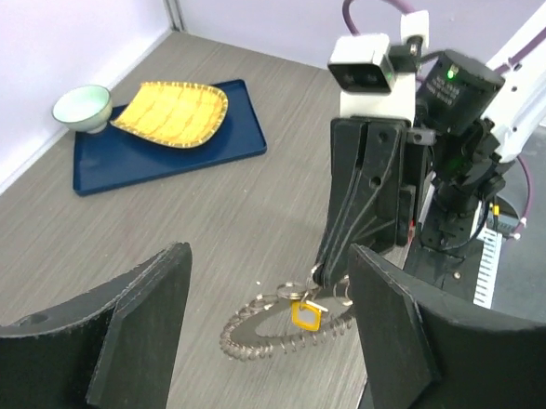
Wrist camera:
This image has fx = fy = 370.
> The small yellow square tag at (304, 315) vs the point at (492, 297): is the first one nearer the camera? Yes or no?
yes
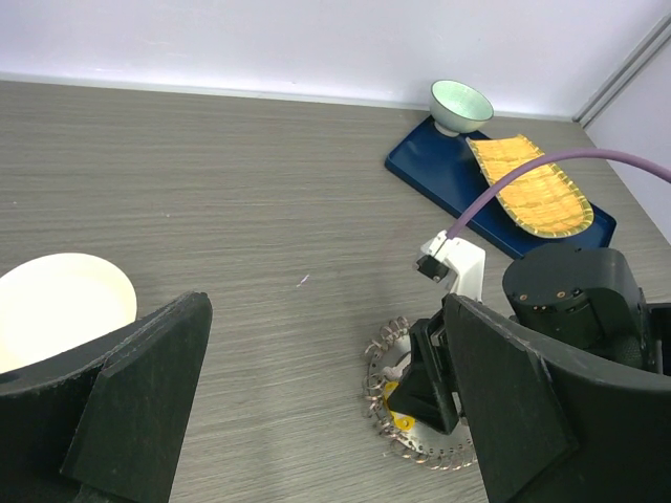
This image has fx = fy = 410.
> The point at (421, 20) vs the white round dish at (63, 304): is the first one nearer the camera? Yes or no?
no
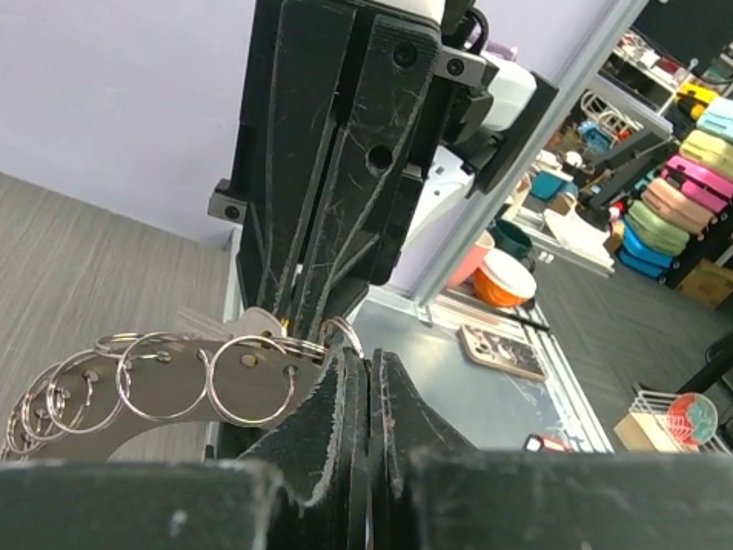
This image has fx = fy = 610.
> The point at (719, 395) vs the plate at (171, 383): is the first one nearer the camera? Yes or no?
no
